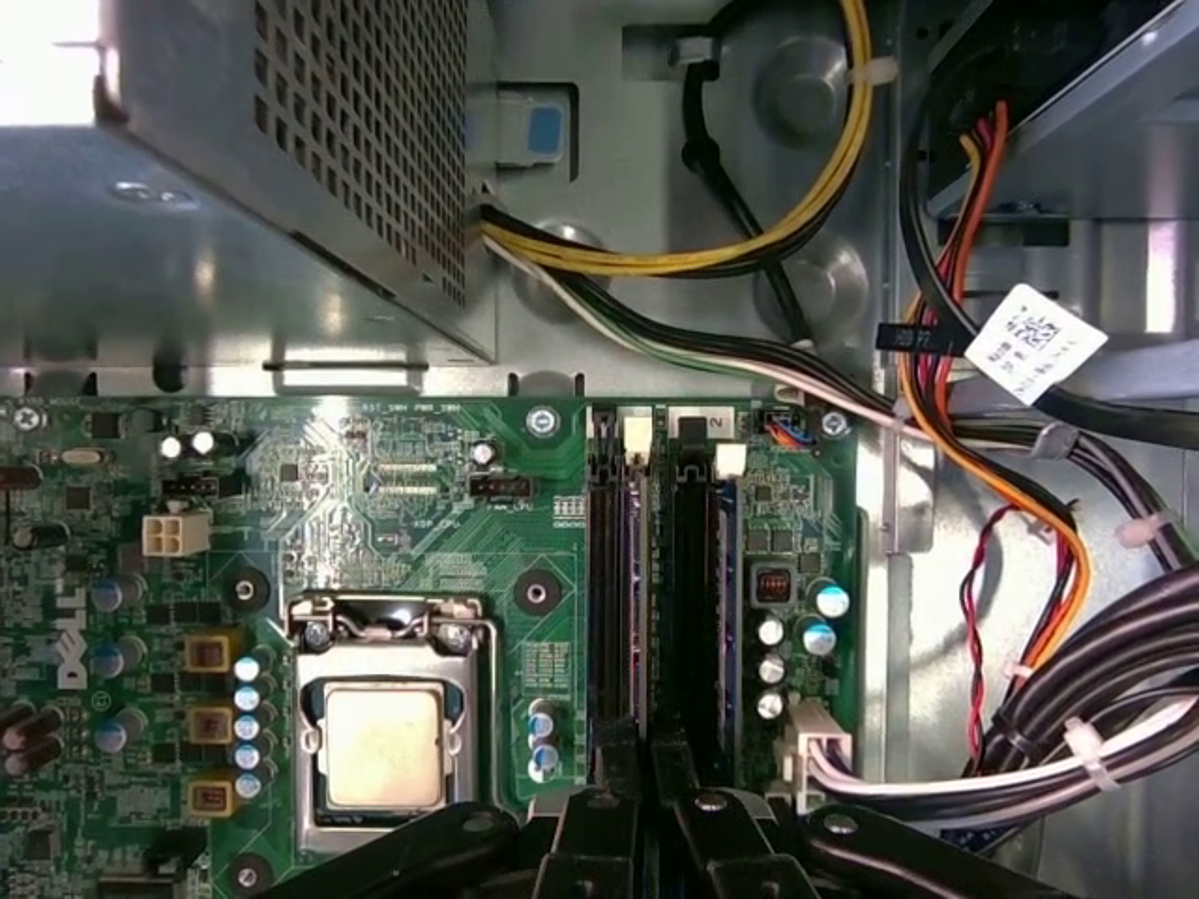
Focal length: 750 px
If the image were mistakenly rotated 180 degrees, which side of centre would the processor socket at [381, 759] land on, right or left?
A) right
B) left
Answer: A
Should the camera swing left or right to carry the green motherboard at [296, 622] away from the centre of the view?
A) left
B) right
Answer: B
Swinging the camera to the left, is the green motherboard at [296, 622] lost from view later or earlier than the middle of the current shot?
A) later
B) earlier
Answer: A
Would a gripper entering from the right border of the photo reach the processor socket at [381, 759] sooner than one entering from the left border?
A) no
B) yes
Answer: A
